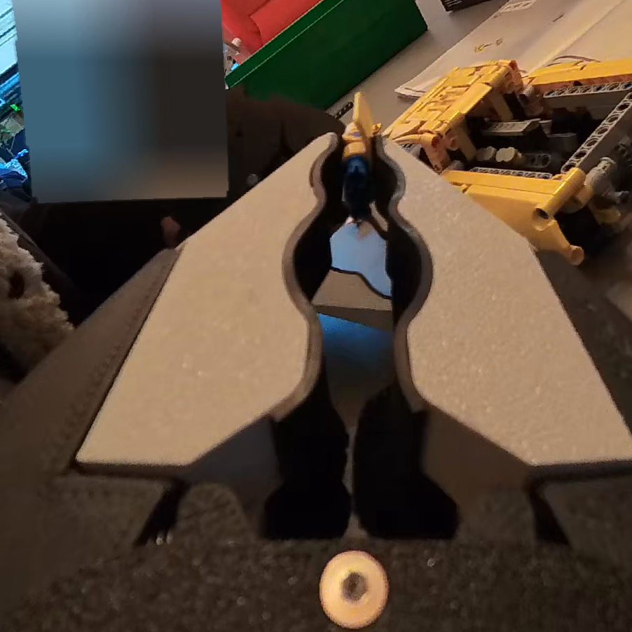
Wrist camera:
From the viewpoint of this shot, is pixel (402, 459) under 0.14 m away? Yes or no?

no

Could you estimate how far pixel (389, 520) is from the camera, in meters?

0.223 m

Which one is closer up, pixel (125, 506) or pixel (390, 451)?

pixel (125, 506)

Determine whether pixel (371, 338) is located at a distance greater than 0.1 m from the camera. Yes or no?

yes

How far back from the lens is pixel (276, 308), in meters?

0.086 m

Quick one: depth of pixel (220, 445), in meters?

0.071 m

